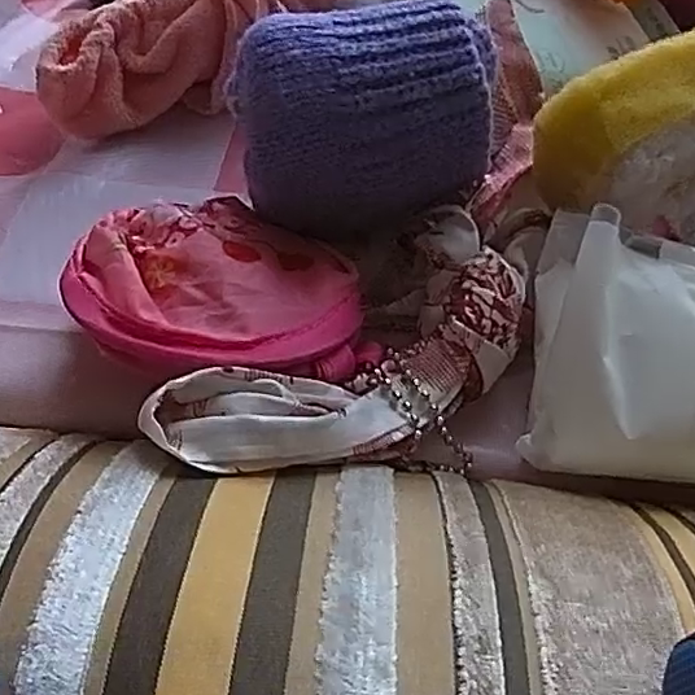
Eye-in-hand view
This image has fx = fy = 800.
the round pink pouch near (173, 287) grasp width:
65 millimeters
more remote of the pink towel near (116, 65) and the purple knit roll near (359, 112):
the pink towel
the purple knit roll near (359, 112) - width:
57 millimeters
